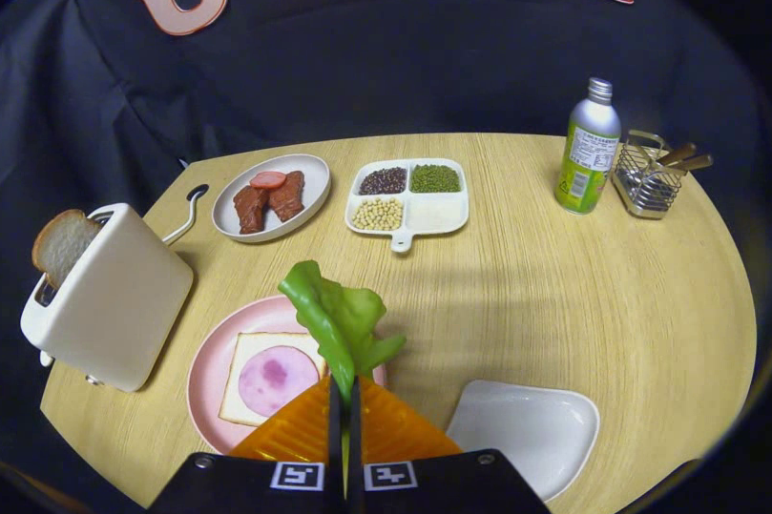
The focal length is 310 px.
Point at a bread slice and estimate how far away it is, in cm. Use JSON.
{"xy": [250, 341], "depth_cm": 29.6}
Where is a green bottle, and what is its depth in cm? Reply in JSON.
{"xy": [594, 129], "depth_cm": 22.3}
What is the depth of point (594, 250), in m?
0.280
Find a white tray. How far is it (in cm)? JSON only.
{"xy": [420, 203], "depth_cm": 39.4}
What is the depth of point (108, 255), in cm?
26.7
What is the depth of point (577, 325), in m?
0.237
